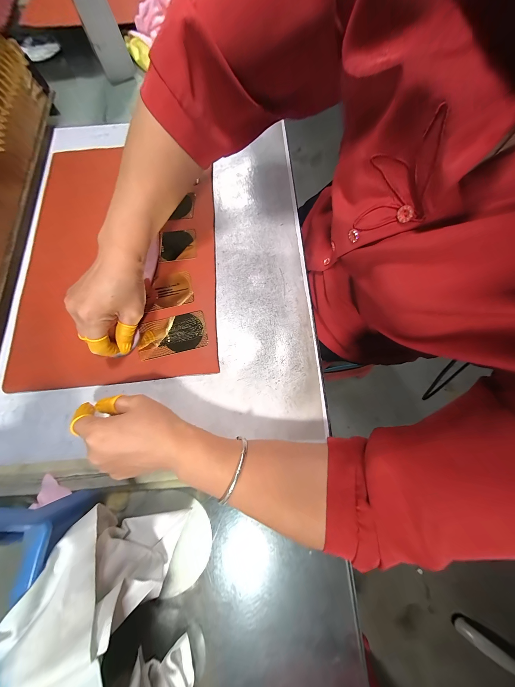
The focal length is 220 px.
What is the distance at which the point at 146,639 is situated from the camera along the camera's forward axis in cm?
21.2

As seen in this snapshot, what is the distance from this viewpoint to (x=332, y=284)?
1.193 ft

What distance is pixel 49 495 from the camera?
24.0 cm

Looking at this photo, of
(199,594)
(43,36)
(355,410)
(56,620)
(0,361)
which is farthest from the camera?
(355,410)

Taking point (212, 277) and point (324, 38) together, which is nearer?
point (324, 38)

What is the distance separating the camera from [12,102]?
324mm

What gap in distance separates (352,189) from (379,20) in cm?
8.7

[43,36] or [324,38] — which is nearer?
[324,38]

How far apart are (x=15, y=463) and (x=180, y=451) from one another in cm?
20.9

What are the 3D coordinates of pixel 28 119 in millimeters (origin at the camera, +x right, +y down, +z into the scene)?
(-358, -350, 350)

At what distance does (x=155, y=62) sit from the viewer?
7.35 inches

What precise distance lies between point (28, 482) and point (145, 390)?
15.2cm

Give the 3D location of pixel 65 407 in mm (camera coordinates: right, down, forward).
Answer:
(-230, 77, 269)

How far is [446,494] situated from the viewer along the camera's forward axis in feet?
0.467

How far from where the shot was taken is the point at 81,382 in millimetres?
276

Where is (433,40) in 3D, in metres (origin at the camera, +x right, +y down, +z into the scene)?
(0.097, -0.167, 0.124)

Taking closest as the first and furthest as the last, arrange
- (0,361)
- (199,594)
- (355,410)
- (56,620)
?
(56,620) → (199,594) → (0,361) → (355,410)

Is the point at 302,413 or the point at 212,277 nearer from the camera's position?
the point at 302,413

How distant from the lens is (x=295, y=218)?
33.4cm

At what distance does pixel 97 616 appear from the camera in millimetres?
157

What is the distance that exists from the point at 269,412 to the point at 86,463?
8.28 inches

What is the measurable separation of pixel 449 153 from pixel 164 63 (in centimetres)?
22.9

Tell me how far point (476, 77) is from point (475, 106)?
0.044ft
